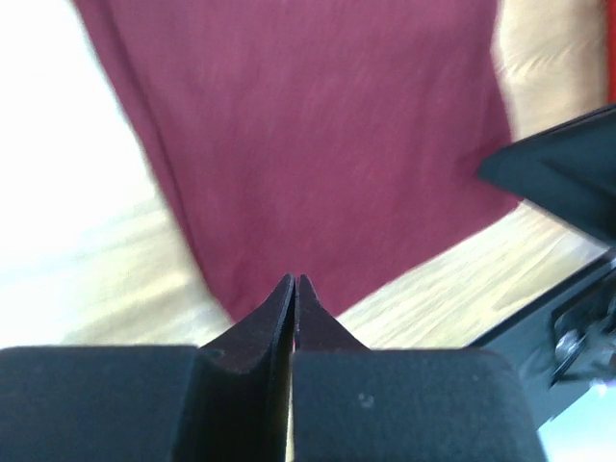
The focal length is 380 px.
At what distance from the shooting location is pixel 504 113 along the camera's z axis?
0.260 m

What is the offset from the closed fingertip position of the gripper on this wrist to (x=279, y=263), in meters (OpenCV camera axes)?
(-0.011, -0.004, 0.059)

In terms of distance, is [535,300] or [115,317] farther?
[535,300]

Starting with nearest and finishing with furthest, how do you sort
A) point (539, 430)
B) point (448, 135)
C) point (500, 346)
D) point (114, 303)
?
point (114, 303) < point (448, 135) < point (500, 346) < point (539, 430)

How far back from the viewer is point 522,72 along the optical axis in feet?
0.906

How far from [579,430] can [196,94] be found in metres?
0.494

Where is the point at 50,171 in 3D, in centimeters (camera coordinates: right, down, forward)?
(-11.1, -2.7, 15.9)

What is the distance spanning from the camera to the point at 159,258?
184 millimetres

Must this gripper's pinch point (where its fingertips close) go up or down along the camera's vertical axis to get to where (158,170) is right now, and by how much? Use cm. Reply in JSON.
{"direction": "up", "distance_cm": 4.9}

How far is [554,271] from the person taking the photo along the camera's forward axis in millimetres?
337

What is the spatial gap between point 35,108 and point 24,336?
9.8cm

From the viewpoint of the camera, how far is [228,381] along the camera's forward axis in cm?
4.4

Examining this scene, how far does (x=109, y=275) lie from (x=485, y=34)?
0.266m

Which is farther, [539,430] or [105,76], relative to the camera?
[539,430]

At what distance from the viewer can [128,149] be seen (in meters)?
0.170

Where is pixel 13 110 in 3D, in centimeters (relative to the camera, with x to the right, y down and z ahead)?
(-11.9, -5.0, 15.0)

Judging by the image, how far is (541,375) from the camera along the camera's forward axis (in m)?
0.351

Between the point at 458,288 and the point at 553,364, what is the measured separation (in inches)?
6.49

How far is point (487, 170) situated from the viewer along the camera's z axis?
21.2cm

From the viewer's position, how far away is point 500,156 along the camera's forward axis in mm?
204

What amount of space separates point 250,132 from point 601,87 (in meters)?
0.320

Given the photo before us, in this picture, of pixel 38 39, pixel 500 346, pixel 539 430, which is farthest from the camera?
pixel 539 430

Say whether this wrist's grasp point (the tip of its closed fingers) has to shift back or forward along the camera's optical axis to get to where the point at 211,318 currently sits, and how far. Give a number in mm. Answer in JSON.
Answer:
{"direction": "forward", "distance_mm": 51}

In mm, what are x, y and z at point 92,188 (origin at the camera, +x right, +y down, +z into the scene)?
(-97, -21, 167)

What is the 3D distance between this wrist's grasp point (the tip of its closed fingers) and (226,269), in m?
0.059

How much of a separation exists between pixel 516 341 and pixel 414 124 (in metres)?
0.219

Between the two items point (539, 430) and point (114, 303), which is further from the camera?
point (539, 430)
